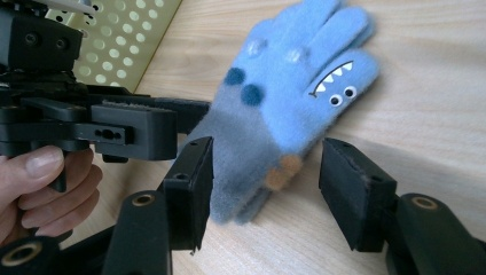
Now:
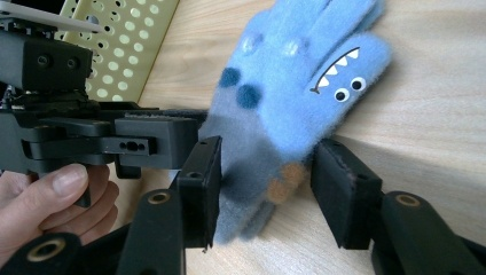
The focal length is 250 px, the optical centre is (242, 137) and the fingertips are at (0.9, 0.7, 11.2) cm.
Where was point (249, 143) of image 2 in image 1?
[250, 135]
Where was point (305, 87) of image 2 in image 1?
[304, 91]
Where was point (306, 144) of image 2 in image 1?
[303, 140]
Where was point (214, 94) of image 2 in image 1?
[218, 90]
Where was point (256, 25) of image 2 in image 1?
[260, 32]
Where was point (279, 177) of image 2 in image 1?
[277, 166]
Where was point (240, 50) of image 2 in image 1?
[245, 53]
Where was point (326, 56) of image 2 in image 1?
[323, 66]
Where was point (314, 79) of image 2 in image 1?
[313, 85]
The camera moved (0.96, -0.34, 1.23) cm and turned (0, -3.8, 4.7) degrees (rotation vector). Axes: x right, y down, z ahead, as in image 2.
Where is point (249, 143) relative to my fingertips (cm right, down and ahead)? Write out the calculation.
Same point in image 1: (250, 135)
Lens distortion: small
Without the rotation = (250, 135) rotated by (0, 3.8, -4.7) degrees = (266, 134)
Shift in x = 266 - 249 = 17 px
Pixels from centre = 266 - 242 = 24 px
Depth = (focal length × move right - pixels from centre × move ahead) / shift = (250 × 0.96 - 24 × 1.23) / 17 = (240 - 29.52) / 17 = 210.48 / 17 = 12.4 cm
Right of the camera = (x - centre x) × depth / focal length = (249 - 242) × 12.4 / 250 = 0.3 cm
Down from the camera = (y - centre y) × depth / focal length = (143 - 137) × 12.4 / 250 = 0.3 cm
From the fingertips = (right, down, depth) - fingertips = (0.3, 0.3, 12.4) - (0.9, 0.7, 11.2) = (-0.6, -0.4, 1.2) cm
Is that point where the fingertips would close? maybe
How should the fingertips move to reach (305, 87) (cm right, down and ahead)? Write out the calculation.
Same point in image 1: (304, 91)
Lens distortion: small
Without the rotation = (304, 91) rotated by (0, 3.8, -4.7) degrees = (318, 84)
Shift in x = 318 - 305 = 13 px
Pixels from centre = 318 - 242 = 76 px
Depth = (focal length × move right - pixels from centre × move ahead) / shift = (250 × 0.96 - 76 × 1.23) / 13 = (240 - 93.48) / 13 = 146.52 / 13 = 11.3 cm
Right of the camera = (x - centre x) × depth / focal length = (305 - 242) × 11.3 / 250 = 2.8 cm
Down from the camera = (y - centre y) × depth / focal length = (87 - 137) × 11.3 / 250 = -2.3 cm
From the fingertips = (right, down, depth) - fingertips = (2.8, -2.3, 11.3) - (0.9, 0.7, 11.2) = (1.9, -3.0, 0.1) cm
Is that point where the fingertips would close? no
